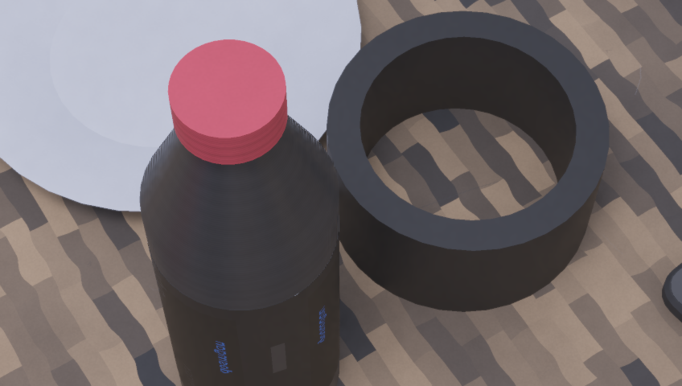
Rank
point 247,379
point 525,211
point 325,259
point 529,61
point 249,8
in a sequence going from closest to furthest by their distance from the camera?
point 325,259 → point 247,379 → point 525,211 → point 529,61 → point 249,8

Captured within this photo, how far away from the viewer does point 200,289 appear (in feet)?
1.402

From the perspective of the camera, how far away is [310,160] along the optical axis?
0.418m

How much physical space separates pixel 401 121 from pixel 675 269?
11.9 cm

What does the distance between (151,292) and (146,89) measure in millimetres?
86

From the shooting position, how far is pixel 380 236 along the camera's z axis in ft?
1.719

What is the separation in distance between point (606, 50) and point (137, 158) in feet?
0.627

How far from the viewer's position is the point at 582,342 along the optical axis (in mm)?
546

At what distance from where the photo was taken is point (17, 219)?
570 millimetres

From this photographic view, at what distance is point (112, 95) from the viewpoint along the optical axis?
0.593 meters

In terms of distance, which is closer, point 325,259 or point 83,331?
point 325,259

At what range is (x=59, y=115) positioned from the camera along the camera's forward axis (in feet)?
1.922

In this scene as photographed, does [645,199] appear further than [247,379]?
Yes

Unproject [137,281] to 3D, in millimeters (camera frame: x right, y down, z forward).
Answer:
(-75, 32, 558)

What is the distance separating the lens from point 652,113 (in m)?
0.594

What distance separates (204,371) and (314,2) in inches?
7.22

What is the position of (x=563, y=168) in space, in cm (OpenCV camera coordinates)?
(8.2, -0.9, 56.4)

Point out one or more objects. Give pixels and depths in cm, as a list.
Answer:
- bottle [243,227]: 40.8 cm
